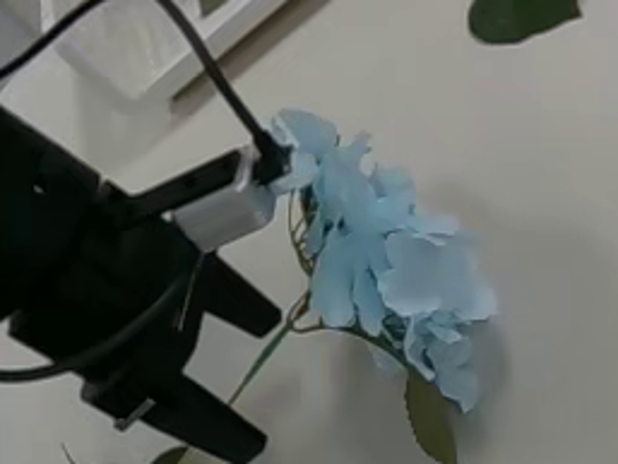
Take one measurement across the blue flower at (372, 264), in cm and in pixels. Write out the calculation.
Actual size: about 7.3 cm
Edges: (324, 320), (422, 208)
Size in the image = sqrt((422 - 324)^2 + (320 - 208)^2) = 149 px
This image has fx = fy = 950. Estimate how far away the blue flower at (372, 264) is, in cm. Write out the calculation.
Distance = focal length * actual size / size in the image = 950 * 7.3 / 149 = 46.5 cm
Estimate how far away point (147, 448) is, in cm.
61.8
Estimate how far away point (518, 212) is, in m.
0.550
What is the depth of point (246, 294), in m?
0.552
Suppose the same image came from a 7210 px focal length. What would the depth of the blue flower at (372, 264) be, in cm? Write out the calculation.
Distance = focal length * actual size / size in the image = 7210 * 7.3 / 149 = 353.2 cm
